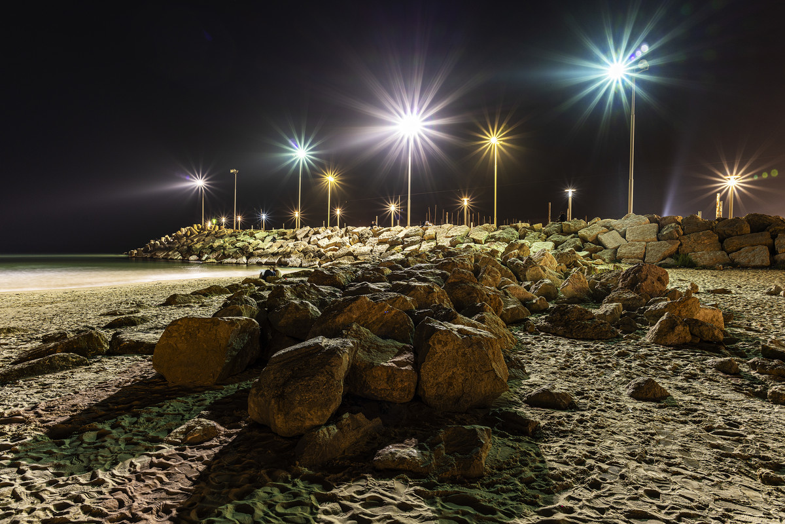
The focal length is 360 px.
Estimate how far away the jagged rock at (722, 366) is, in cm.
433.6
